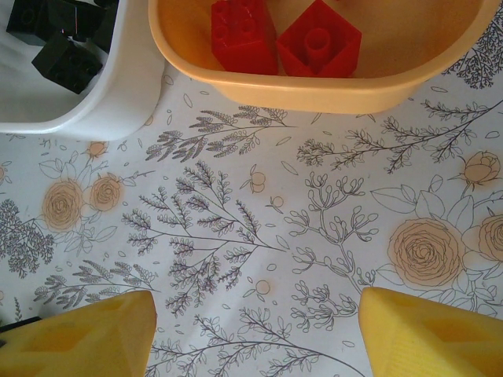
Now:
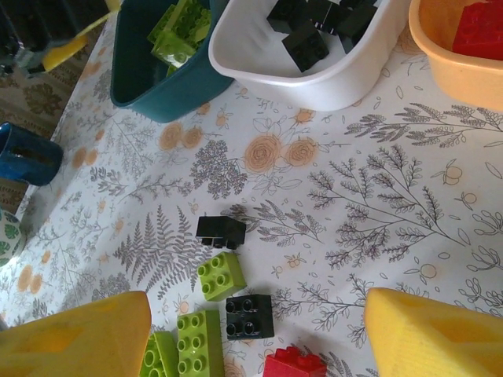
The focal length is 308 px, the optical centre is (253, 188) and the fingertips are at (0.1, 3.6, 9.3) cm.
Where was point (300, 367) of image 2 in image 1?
out of view
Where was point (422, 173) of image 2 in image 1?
[231, 187]
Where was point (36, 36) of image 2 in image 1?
out of view
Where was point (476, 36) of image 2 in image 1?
[229, 39]
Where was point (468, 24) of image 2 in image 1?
[219, 26]
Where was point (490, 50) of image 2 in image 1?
[248, 53]
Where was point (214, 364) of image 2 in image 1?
out of view
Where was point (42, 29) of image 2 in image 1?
out of view
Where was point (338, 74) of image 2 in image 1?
[101, 101]
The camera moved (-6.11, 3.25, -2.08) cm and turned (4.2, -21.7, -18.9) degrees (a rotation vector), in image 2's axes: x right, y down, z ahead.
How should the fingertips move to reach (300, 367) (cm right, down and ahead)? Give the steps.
Same point in image 1: out of view, so can't triangulate
Depth ≈ 19.5 cm
Right of the camera ≈ 3.0 cm
Down from the camera ≈ 11.5 cm
From the fingertips = (right, down, depth) − fingertips = (3.0, 11.5, 19.5) − (0.1, 3.6, 9.3) = (2.9, 7.9, 10.2) cm
Would the fingertips close on that exact spot? no
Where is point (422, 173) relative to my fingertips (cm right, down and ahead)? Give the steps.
Same point in image 1: (231, 187)
Lens distortion: small
With the camera's turn undone = (231, 187) rotated by (-4.2, 21.7, 18.9) degrees = (346, 222)
Parallax in x = 346 − 422 = -76 px
Pixels from centre = 346 − 253 = 93 px
Depth = (focal length × move right − pixels from centre × move ahead) ÷ parallax = (308 × (-6.11) − 93 × (-2.08)) ÷ (-76) = (-1881.88 − (-193.44)) ÷ (-76) = -1688.44 ÷ (-76) = 22.2 cm
Right of the camera = (x − centre x) × depth ÷ focal length = (422 − 253) × 22.2 ÷ 308 = 12.2 cm
Down from the camera = (y − centre y) × depth ÷ focal length = (173 − 188) × 22.2 ÷ 308 = -1.1 cm
From the fingertips = (right, down, depth) − fingertips = (12.2, -1.1, 22.2) − (0.1, 3.6, 9.3) = (12.1, -4.7, 12.9) cm
Would the fingertips close on that exact spot? no
